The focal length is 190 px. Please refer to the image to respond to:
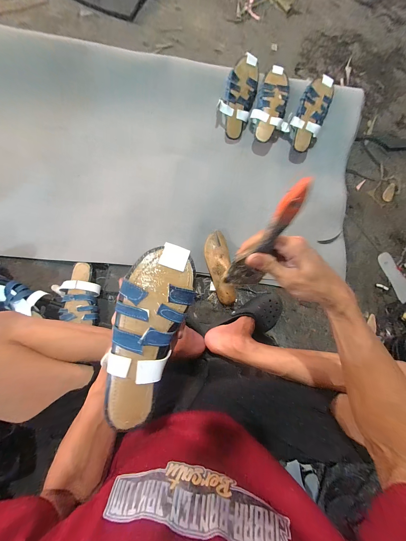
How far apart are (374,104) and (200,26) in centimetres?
73.3

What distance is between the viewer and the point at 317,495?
589 millimetres

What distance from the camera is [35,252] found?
25.08 inches

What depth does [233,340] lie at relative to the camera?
0.505 meters

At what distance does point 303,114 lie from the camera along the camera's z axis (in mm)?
629

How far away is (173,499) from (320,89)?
102.8cm

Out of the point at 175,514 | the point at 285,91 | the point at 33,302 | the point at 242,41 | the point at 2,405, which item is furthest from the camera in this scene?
the point at 242,41

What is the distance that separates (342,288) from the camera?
25.8cm

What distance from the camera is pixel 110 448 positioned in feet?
1.062

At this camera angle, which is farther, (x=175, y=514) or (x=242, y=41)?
(x=242, y=41)

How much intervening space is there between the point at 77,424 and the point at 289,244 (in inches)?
16.65

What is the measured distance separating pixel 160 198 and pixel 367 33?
1.049 metres

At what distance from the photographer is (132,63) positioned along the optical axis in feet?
1.974

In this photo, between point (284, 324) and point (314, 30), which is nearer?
point (284, 324)

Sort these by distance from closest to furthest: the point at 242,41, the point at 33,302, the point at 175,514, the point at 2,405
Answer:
the point at 175,514 < the point at 2,405 < the point at 33,302 < the point at 242,41

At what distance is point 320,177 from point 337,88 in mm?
268

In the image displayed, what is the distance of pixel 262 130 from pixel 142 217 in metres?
0.501

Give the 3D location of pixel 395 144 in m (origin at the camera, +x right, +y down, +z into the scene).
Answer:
(0.741, -0.485, 0.741)

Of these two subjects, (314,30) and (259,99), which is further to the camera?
(314,30)

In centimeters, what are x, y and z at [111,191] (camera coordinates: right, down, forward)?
(-31.9, -27.6, 67.2)

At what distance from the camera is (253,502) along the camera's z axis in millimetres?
220

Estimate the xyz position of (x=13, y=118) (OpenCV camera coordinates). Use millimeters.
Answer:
(-627, -505, 640)

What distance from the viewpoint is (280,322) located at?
0.647 metres
